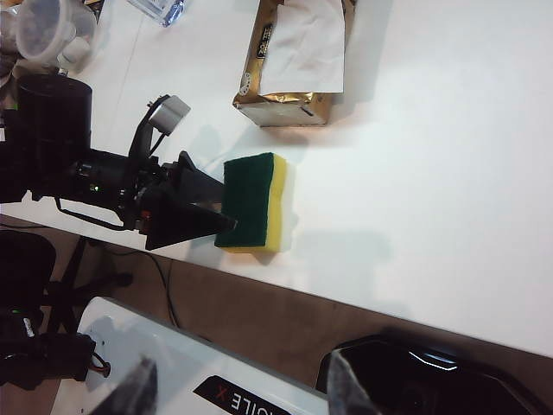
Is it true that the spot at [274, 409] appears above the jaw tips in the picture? Nope.
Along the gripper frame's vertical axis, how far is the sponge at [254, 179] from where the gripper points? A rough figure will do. Go 12 cm down.
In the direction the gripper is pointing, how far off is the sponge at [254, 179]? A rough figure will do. Close to 32 cm.
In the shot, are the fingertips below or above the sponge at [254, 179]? The fingertips appear below the sponge at [254, 179] in the shot.
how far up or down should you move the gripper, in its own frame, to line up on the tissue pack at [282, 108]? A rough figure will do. Go 4 cm down.
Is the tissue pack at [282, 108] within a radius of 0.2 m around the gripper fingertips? Nope.
